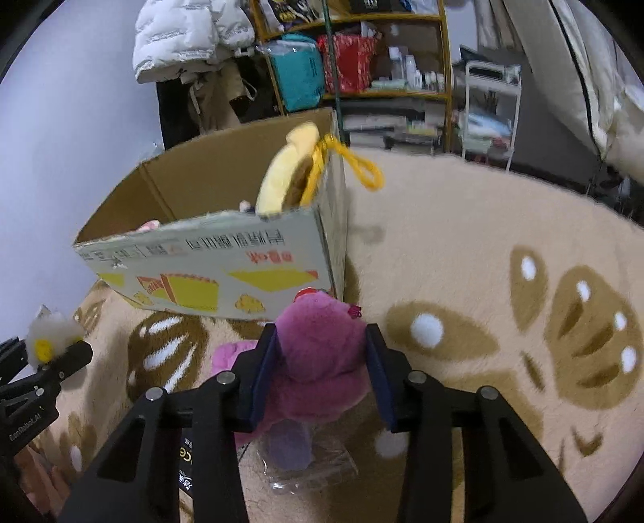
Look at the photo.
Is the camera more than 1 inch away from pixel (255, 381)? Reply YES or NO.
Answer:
YES.
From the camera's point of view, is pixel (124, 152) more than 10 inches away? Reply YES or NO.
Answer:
YES.
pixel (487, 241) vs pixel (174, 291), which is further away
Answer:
Pixel (487, 241).
